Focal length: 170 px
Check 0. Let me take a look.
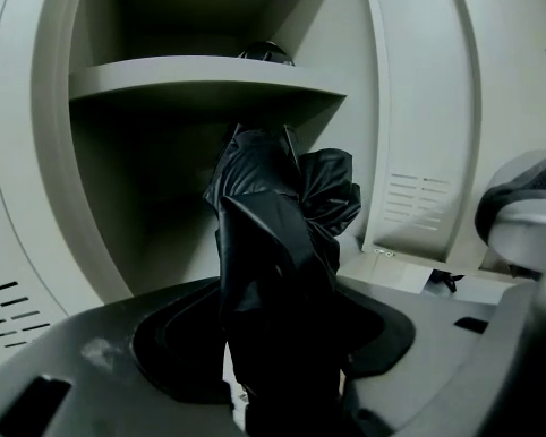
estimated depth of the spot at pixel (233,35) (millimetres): 305
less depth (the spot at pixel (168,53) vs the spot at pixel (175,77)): spot at pixel (175,77)
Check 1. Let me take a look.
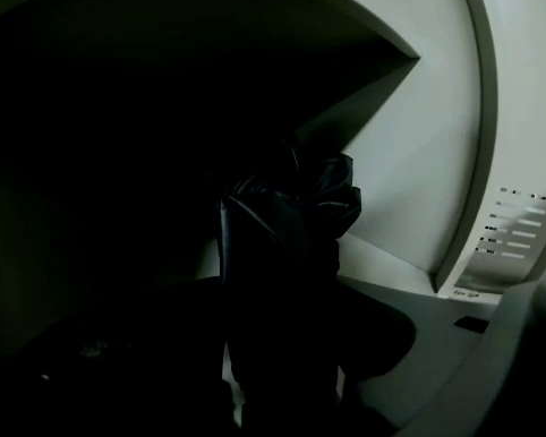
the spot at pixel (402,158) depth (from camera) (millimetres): 123
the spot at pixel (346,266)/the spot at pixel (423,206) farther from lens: spot at pixel (346,266)
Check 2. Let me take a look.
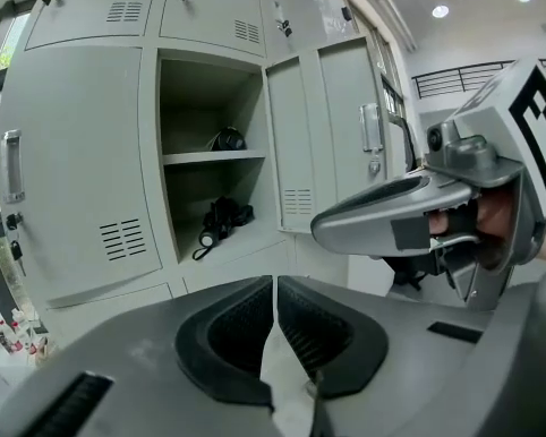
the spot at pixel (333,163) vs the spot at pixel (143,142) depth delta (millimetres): 97
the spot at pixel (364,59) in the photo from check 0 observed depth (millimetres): 130
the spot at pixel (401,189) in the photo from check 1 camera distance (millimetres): 136
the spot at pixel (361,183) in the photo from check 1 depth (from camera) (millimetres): 170
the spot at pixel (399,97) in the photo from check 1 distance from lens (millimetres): 101
